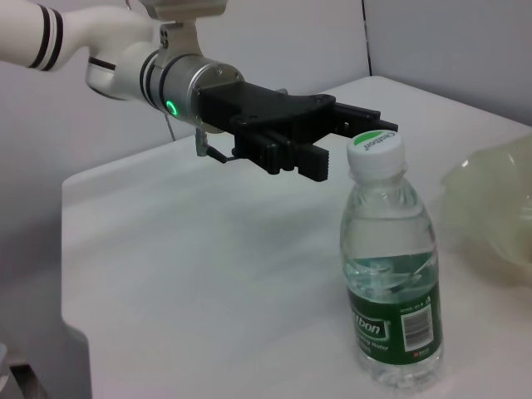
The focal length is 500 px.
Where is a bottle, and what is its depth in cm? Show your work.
Position in the image: (388, 243)
Endpoints: (342, 266), (436, 252)
Span in pixels = sqrt((436 - 342)**2 + (266 - 252)**2) = 95 px
Physical span ~ 5.8 cm
Depth = focal length * physical span / span in pixels = 500 * 5.8 / 95 = 30.5 cm
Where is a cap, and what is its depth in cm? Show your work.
Position in the image: (376, 153)
Endpoints: (348, 159), (404, 151)
Span in pixels = sqrt((404 - 348)**2 + (159 - 151)**2) = 57 px
Physical span ~ 3.1 cm
Depth = focal length * physical span / span in pixels = 500 * 3.1 / 57 = 27.2 cm
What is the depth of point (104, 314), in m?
0.498
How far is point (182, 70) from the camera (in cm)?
42.3
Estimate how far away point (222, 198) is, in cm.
66.1
